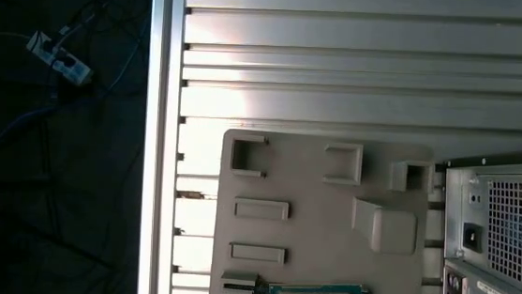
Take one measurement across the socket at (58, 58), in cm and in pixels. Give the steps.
Physical size: about 24.5 cm
Opposite edges: (31, 38), (88, 81)
Size in the image = sqrt((88 - 31)^2 + (81 - 38)^2) = 71 px
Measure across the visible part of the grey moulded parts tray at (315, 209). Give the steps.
Physical size: about 21.7 cm
Opposite edges: (216, 227), (424, 244)
Size in the image = sqrt((424 - 216)^2 + (244 - 227)^2) = 209 px
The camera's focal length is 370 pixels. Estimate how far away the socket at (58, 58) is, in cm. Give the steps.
Distance from the camera = focal length * physical size / size in the image = 370 * 24.5 / 71 = 127.7 cm
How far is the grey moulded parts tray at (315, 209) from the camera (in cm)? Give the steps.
Distance from the camera = focal length * physical size / size in the image = 370 * 21.7 / 209 = 38.4 cm
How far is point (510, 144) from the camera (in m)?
0.389
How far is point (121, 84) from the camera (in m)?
1.249
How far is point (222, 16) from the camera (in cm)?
40.0
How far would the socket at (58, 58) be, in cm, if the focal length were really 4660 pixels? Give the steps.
Distance from the camera = focal length * physical size / size in the image = 4660 * 24.5 / 71 = 1608.0 cm
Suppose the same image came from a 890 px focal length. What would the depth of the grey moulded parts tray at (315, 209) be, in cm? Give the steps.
Distance from the camera = focal length * physical size / size in the image = 890 * 21.7 / 209 = 92.4 cm
